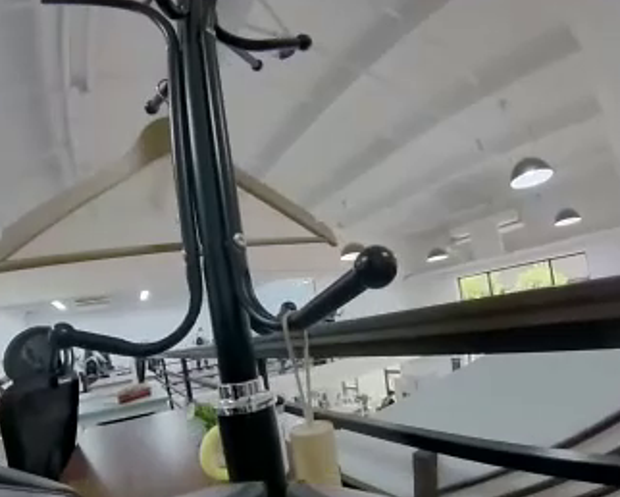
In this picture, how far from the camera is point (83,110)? 246.6 centimeters
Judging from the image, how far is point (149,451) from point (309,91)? 353.8 centimeters
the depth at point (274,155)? 414.4 centimeters
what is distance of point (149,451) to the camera 63.6 centimeters
